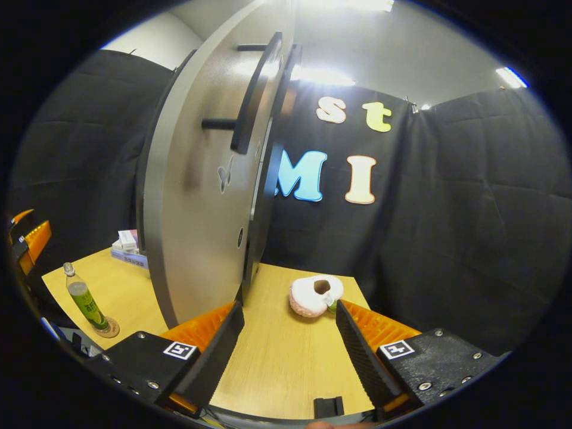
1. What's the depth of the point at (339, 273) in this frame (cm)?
95.0 cm
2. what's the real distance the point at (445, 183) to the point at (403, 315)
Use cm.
73.9 cm
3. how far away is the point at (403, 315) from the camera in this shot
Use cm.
66.3 cm
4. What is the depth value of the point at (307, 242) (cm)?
94.1 cm
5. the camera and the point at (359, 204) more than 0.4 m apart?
Yes
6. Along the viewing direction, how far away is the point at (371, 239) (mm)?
953 mm
